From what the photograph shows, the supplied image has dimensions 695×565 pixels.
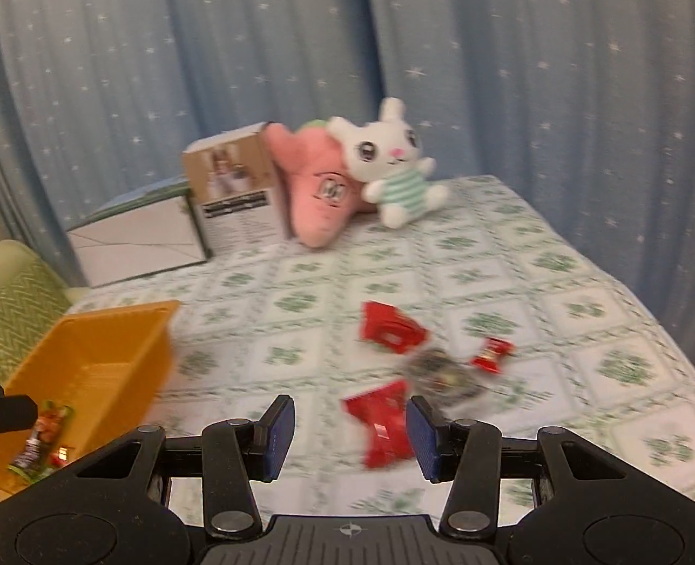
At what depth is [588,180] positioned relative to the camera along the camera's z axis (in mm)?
728

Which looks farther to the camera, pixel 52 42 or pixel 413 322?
pixel 52 42

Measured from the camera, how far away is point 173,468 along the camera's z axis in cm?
8.0

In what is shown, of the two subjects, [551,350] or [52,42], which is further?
[52,42]

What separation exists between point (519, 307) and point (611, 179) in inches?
21.92

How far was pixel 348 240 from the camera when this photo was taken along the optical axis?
1.950ft

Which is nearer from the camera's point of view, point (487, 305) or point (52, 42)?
point (487, 305)

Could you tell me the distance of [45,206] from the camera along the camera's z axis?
1.172 meters

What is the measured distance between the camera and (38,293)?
41.82 inches

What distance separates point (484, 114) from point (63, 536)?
2.738 ft

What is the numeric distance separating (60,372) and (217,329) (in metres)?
0.222

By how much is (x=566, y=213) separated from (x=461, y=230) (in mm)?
409

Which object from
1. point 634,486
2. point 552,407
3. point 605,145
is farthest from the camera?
point 605,145

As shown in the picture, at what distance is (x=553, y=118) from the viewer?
2.265ft

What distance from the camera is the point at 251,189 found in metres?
0.604

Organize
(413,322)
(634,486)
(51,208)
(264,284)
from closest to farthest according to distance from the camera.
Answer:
(634,486), (413,322), (264,284), (51,208)

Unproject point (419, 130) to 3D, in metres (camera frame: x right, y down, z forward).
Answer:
(0.137, -0.292, 0.730)

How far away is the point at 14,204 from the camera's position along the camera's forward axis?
1.158 meters

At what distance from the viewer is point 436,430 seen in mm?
94

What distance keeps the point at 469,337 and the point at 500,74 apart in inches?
23.44

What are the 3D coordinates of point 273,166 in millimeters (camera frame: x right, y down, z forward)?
(-115, -182, 604)

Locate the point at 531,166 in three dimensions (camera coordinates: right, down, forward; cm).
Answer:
(38.4, -25.0, 76.3)

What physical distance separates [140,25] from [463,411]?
1053 millimetres
